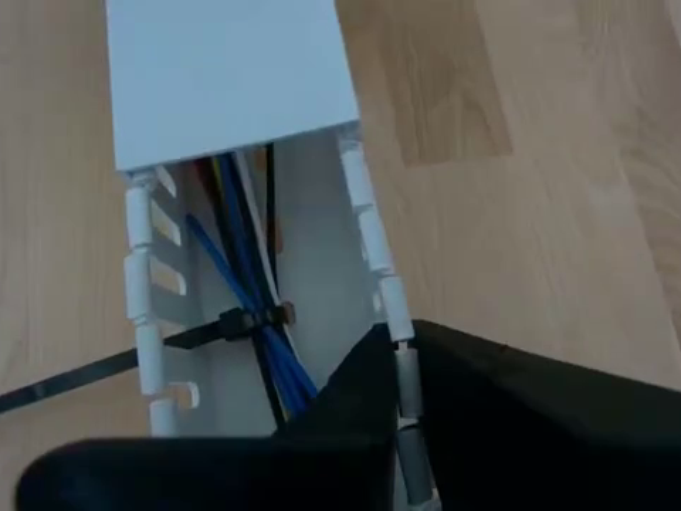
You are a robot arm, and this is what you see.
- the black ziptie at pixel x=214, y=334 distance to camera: 12.8cm
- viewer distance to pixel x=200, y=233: 13.2cm
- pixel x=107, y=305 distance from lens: 15.0cm
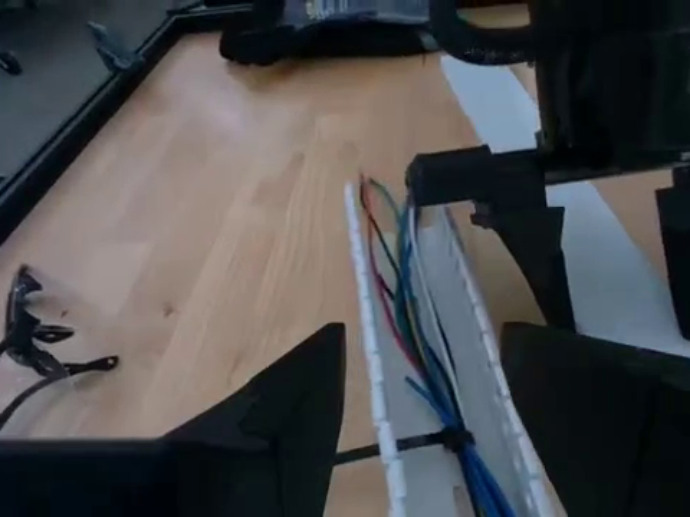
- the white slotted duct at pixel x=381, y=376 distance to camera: 22.3cm
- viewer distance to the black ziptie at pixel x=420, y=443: 20.3cm
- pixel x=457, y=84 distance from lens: 40.4cm
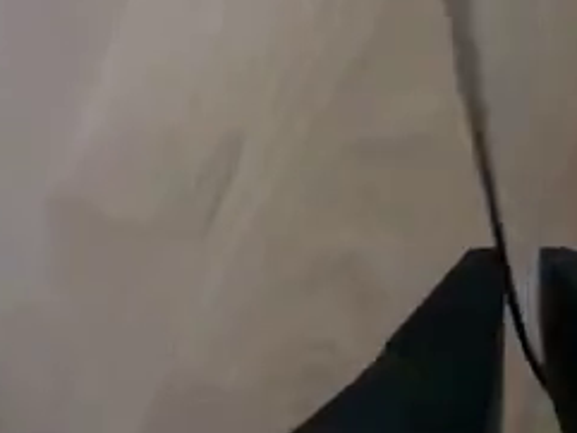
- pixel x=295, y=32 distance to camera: 18.3cm
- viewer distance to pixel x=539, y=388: 14.4cm
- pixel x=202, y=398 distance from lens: 16.9cm
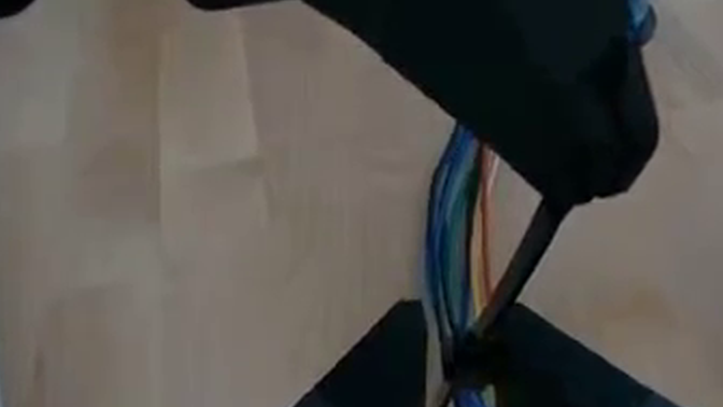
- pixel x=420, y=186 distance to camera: 28.6cm
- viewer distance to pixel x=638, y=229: 26.1cm
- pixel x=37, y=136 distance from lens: 32.7cm
